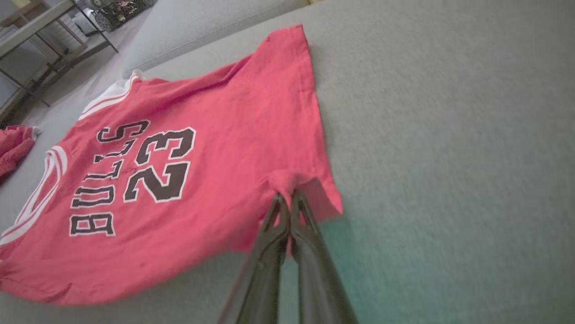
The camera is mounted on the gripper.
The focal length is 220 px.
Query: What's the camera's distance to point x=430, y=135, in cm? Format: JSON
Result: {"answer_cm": 18}
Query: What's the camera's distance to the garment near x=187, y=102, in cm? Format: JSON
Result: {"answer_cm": 28}
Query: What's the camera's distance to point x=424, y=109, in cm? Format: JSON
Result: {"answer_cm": 19}
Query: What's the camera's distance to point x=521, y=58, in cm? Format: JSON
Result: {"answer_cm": 20}
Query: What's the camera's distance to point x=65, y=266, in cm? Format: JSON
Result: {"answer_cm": 20}
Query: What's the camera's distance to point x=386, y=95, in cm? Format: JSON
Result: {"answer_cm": 21}
